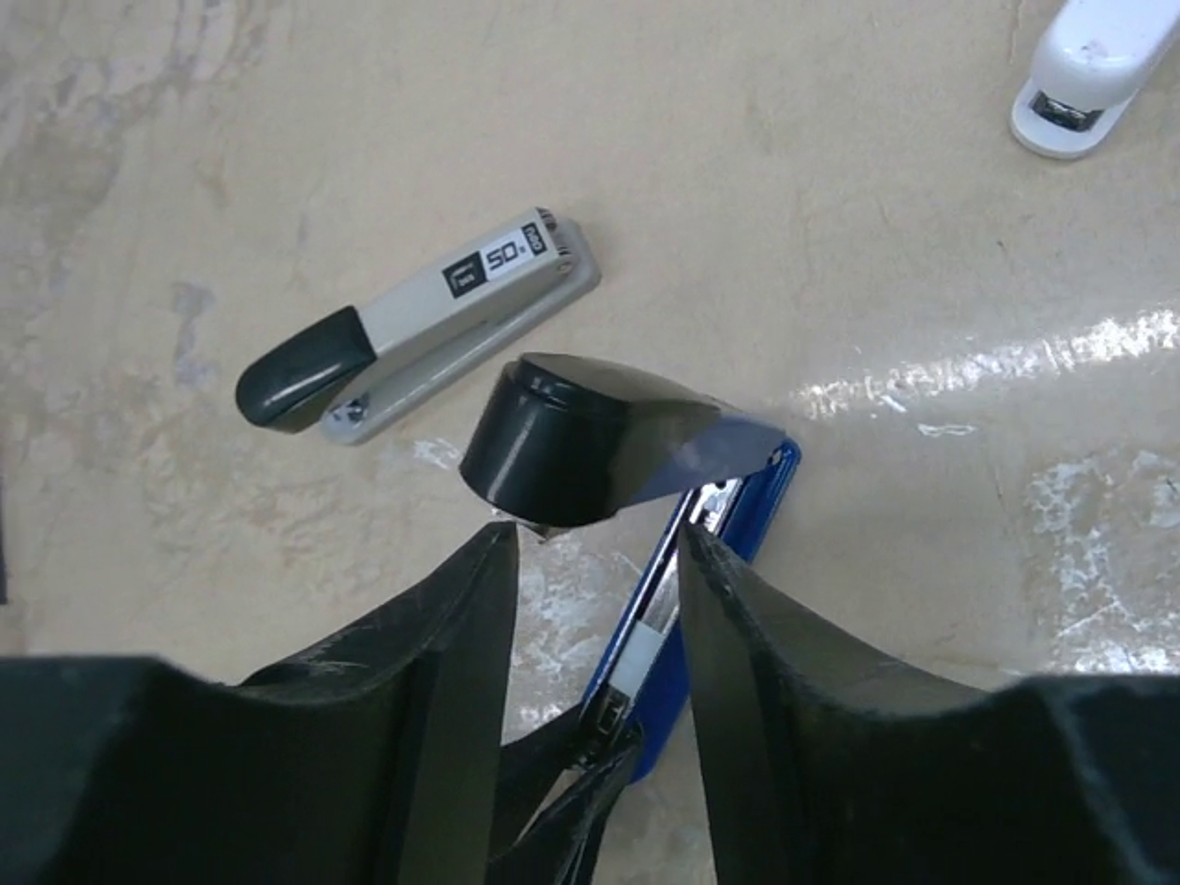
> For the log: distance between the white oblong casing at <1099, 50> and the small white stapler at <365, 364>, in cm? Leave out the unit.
25.0
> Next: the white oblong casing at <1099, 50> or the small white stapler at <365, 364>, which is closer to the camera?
white oblong casing
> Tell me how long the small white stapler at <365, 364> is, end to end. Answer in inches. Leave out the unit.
5.8
